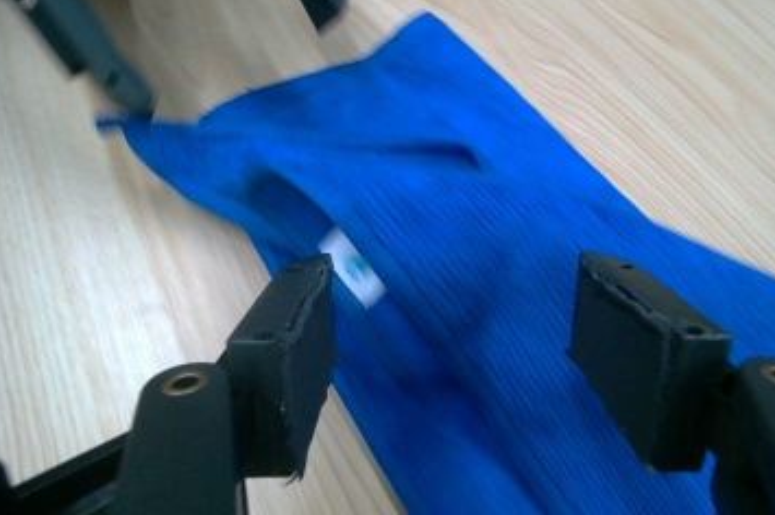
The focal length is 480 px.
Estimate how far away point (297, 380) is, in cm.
7.2
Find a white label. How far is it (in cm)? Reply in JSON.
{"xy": [356, 276], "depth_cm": 16.5}
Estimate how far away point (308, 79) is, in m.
0.21
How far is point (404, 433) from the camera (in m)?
0.15
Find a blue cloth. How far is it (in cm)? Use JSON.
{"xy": [396, 149], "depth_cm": 19.3}
